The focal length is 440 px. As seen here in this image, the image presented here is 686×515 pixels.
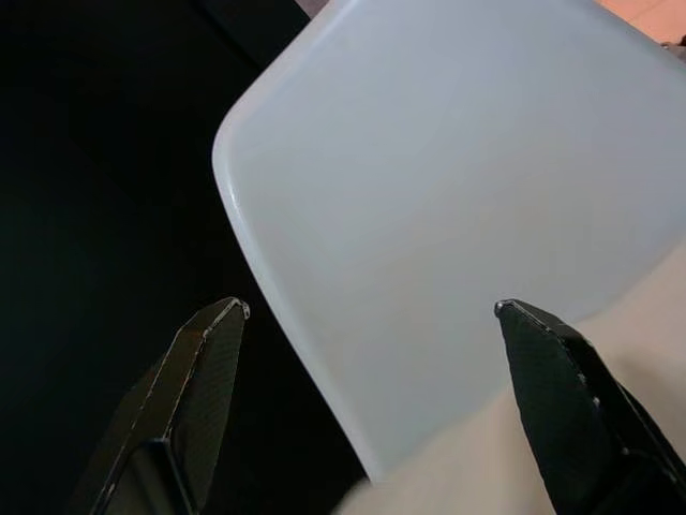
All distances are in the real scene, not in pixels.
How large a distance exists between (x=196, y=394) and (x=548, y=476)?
71 mm

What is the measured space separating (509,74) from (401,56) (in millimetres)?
80

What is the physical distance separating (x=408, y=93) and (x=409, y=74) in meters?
0.014

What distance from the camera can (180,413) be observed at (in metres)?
0.072

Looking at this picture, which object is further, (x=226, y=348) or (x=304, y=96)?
(x=304, y=96)

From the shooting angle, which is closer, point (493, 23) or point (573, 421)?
point (573, 421)

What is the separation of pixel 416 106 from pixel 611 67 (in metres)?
0.133

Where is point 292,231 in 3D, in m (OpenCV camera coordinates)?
(-0.044, -0.020, 0.348)

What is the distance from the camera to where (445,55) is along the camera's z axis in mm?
321

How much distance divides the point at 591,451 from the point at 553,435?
0.042ft

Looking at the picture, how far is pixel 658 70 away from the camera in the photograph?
0.293m

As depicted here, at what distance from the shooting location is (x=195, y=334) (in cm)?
8.7

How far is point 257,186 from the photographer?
34.9 centimetres

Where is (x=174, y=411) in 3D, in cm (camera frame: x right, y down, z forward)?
(-2.8, 2.5, 7.0)

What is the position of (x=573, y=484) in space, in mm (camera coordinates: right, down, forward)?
(41, 41, 78)

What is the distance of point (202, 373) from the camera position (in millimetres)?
80

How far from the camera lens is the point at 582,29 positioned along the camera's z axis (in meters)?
0.295

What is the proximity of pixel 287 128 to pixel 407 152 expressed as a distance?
94 millimetres

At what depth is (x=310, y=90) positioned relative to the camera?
1.083 ft

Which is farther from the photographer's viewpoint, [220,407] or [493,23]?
[493,23]

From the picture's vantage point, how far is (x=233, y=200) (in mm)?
351
